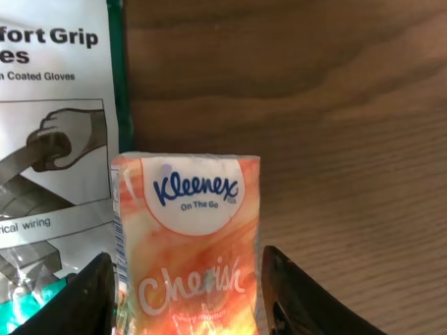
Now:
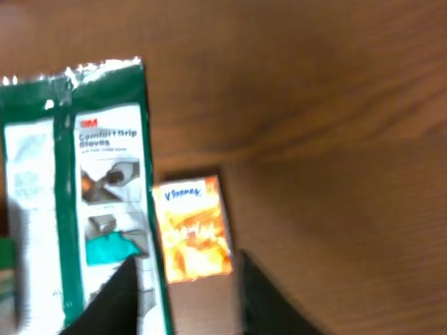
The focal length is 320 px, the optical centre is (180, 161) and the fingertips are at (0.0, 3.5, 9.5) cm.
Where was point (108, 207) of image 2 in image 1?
[36, 224]
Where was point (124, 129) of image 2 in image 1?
[66, 25]
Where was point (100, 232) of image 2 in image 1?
[19, 285]
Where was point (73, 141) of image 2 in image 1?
out of view
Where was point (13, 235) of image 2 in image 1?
out of view
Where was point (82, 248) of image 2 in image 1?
out of view
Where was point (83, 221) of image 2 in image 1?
out of view
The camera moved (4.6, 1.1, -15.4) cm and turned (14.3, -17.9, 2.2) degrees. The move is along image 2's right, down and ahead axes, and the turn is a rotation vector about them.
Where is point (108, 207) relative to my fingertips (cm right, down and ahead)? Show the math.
In image 1: (36, 224)
Lens distortion: small
Without the rotation = (36, 224) rotated by (-14.3, 17.9, -2.2) degrees = (142, 308)
Parallax in y = 308 - 207 = 101 px
Pixels from centre = 308 - 161 = 147 px
Depth = (focal length × move down - pixels from centre × move ahead) / parallax = (320 × 1.1 - 147 × (-15.4)) / 101 = (352 - (-2263.8)) / 101 = 2615.8 / 101 = 25.9 cm
Right of the camera = (x - centre x) × depth / focal length = (108 - 180) × 25.9 / 320 = -5.8 cm
Down from the camera = (y - centre y) × depth / focal length = (207 - 161) × 25.9 / 320 = 3.7 cm
Offset = (right, down, depth) - fingertips = (-5.8, 3.7, 25.9) - (0.0, 3.5, 9.5) = (-5.8, 0.2, 16.4) cm
Would closing now pinch that exact spot? no
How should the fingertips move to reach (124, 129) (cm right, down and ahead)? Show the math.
In image 1: (66, 25)
Lens distortion: small
Without the rotation = (66, 25) rotated by (-14.3, 17.9, -2.2) degrees = (172, 119)
Parallax in x = 172 - 124 = 48 px
Pixels from centre = 172 - 180 = -8 px
Depth = (focal length × move right - pixels from centre × move ahead) / parallax = (320 × 4.6 - (-8) × (-15.4)) / 48 = (1472 - 123.2) / 48 = 1348.8 / 48 = 28.1 cm
Right of the camera = (x - centre x) × depth / focal length = (124 - 180) × 28.1 / 320 = -4.9 cm
Down from the camera = (y - centre y) × depth / focal length = (129 - 161) × 28.1 / 320 = -2.8 cm
Offset = (right, down, depth) - fingertips = (-4.9, -2.8, 28.1) - (0.0, 3.5, 9.5) = (-4.9, -6.3, 18.6) cm
Would closing now pinch that exact spot? no
